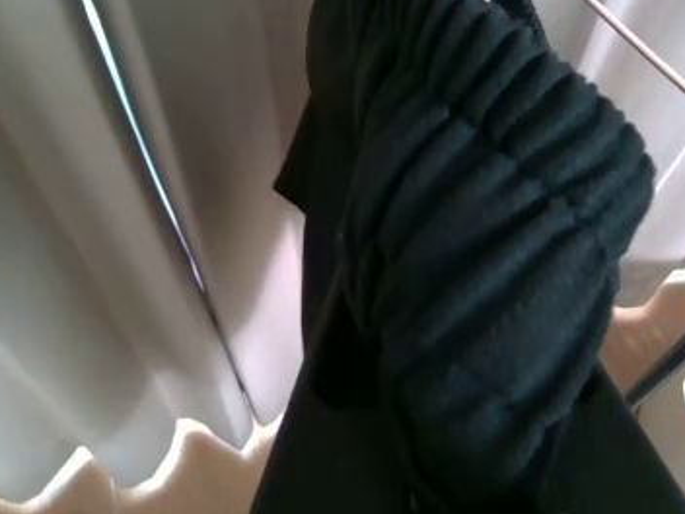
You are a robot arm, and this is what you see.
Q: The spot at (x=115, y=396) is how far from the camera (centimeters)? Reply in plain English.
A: Approximately 98.5 cm.
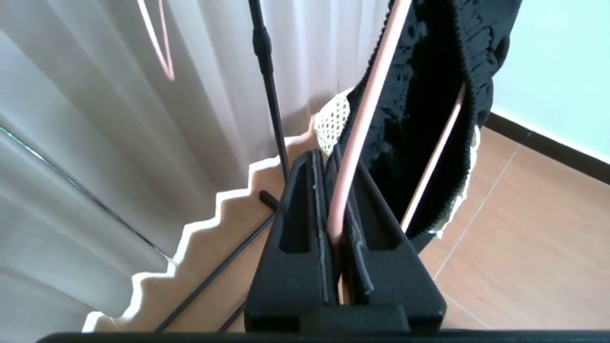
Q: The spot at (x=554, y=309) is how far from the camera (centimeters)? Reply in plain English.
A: Approximately 105.6 cm.
